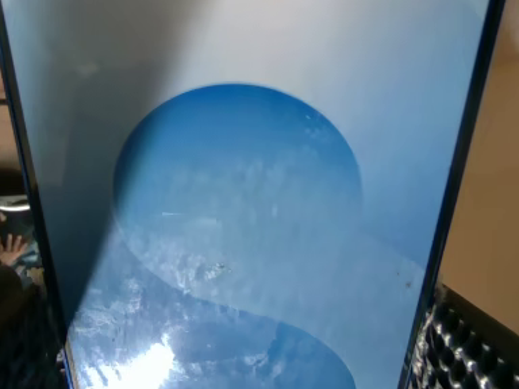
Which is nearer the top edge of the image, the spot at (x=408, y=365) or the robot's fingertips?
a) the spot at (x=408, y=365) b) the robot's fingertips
b
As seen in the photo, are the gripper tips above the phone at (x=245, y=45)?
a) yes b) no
b
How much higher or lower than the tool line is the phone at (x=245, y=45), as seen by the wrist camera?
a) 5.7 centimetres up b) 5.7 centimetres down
a
